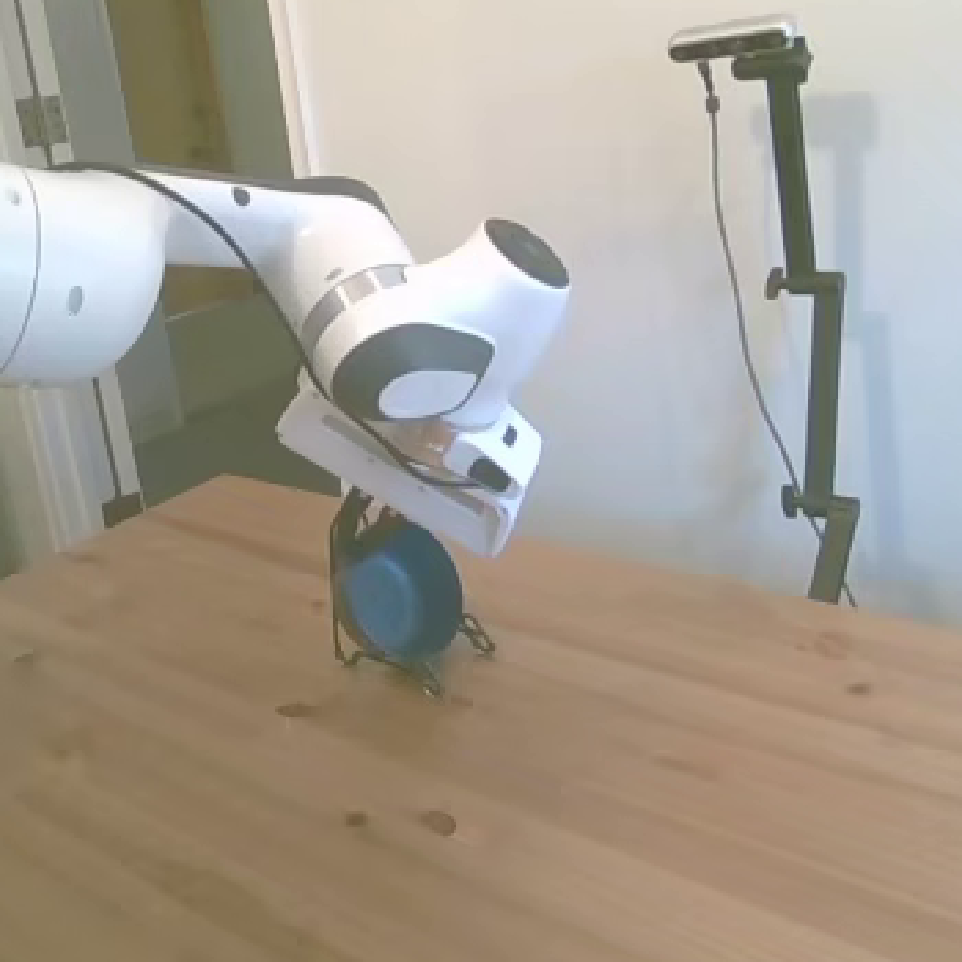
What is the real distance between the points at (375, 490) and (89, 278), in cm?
38.9
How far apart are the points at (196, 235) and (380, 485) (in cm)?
27.1
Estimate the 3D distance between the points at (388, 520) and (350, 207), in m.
0.272
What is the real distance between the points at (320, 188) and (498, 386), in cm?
18.0
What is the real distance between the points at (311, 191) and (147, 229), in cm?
20.0
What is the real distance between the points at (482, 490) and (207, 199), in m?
0.297
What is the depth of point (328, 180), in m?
0.732
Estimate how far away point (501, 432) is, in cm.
79.3
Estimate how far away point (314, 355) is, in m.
0.681
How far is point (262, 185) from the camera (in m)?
0.703
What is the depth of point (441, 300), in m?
0.671
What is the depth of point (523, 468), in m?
0.787
